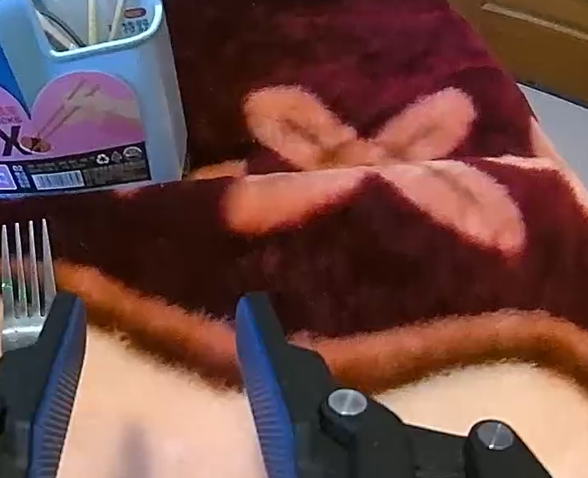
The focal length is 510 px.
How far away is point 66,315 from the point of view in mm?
103

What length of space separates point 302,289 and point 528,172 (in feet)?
0.45

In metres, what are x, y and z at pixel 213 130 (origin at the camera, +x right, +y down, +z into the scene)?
(-0.046, -0.064, 0.291)

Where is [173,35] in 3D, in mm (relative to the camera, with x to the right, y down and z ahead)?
(-88, -155, 358)

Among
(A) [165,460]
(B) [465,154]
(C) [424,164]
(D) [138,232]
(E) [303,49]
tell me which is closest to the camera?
(A) [165,460]

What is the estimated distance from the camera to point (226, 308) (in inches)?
7.63

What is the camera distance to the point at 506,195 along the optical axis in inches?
9.07

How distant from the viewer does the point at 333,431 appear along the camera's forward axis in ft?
0.27

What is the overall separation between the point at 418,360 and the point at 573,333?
68 millimetres

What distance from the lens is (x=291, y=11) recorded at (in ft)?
1.24

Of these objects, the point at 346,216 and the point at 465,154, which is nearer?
the point at 346,216

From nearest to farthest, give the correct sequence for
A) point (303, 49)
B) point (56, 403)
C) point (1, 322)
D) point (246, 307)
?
point (56, 403), point (246, 307), point (1, 322), point (303, 49)

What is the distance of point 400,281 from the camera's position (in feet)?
0.66

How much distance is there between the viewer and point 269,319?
0.11m

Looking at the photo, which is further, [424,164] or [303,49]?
[303,49]

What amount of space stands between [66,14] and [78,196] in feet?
0.32

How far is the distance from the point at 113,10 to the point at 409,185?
0.566 ft

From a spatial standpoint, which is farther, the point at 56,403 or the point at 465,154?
the point at 465,154

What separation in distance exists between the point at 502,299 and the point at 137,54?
0.18m

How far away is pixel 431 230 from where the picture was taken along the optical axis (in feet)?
0.72

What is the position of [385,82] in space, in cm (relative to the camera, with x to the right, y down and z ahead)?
(6.0, -9.4, 30.4)

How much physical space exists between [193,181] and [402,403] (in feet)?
0.47

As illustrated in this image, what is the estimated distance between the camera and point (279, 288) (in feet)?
0.66
